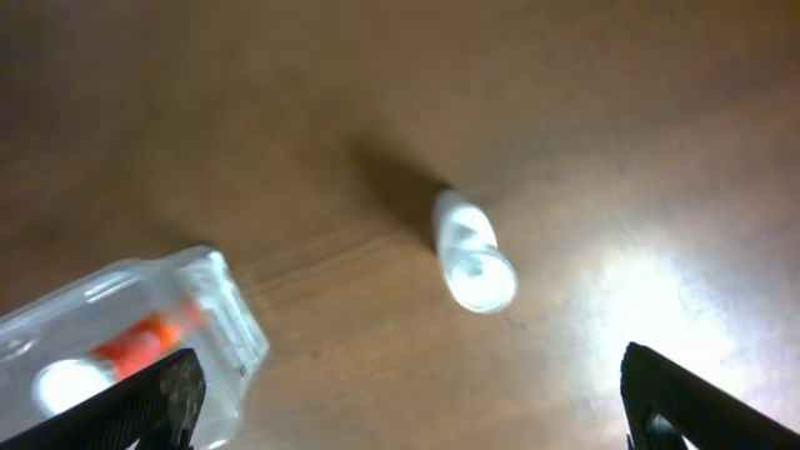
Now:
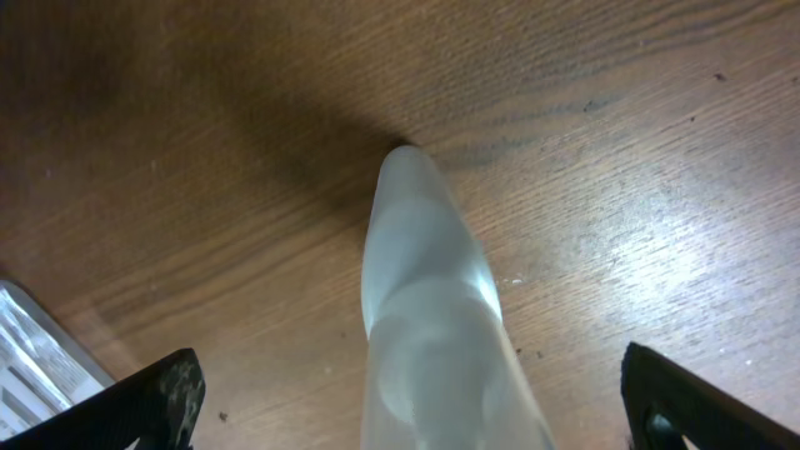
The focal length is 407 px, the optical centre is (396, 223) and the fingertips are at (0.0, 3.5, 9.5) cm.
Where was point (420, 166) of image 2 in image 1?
[460, 201]
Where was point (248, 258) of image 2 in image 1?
[353, 247]
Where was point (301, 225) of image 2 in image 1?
[389, 230]
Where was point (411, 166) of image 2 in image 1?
[453, 199]
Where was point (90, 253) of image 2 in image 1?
[261, 236]
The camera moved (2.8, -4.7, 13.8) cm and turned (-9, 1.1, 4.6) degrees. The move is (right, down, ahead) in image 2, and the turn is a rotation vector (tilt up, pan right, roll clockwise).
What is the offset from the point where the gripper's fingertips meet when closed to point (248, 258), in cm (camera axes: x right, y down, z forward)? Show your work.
In image 1: (353, 247)
Lens distortion: small
Corrected for the turn = (353, 247) rotated by (9, -1.1, -4.6) degrees = (344, 187)
Disparity in x = 344 - 248 = 96 px
Pixels from centre = 344 - 396 = -52 px
Depth = (focal length × move right - pixels from centre × move ahead) / disparity = (407 × 2.8 - (-52) × 13.8) / 96 = (1139.6 - (-717.6)) / 96 = 1857.2 / 96 = 19.3 cm
Right of the camera = (x - centre x) × depth / focal length = (248 - 396) × 19.3 / 407 = -7.0 cm
Down from the camera = (y - centre y) × depth / focal length = (258 - 223) × 19.3 / 407 = 1.7 cm
Offset = (right, down, depth) - fingertips = (-7.0, 1.7, 19.3) - (0.0, 3.5, 9.5) = (-7.0, -1.8, 9.8) cm
Between the fingers? no
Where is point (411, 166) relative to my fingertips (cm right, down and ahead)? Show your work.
In image 1: (453, 199)
Lens distortion: small
Corrected for the turn = (453, 199) rotated by (9, -1.1, -4.6) degrees = (442, 130)
Disparity in y = 130 - 166 = -36 px
Pixels from centre = 130 - 223 = -93 px
Depth = (focal length × move down - pixels from centre × move ahead) / disparity = (407 × (-4.7) - (-93) × 13.8) / (-36) = (-1912.9 - (-1283.4)) / (-36) = -629.5 / (-36) = 17.5 cm
Right of the camera = (x - centre x) × depth / focal length = (411 - 396) × 17.5 / 407 = 0.6 cm
Down from the camera = (y - centre y) × depth / focal length = (166 - 223) × 17.5 / 407 = -2.5 cm
Offset = (right, down, depth) - fingertips = (0.6, -2.5, 17.5) - (0.0, 3.5, 9.5) = (0.6, -6.0, 8.0) cm
Between the fingers? no
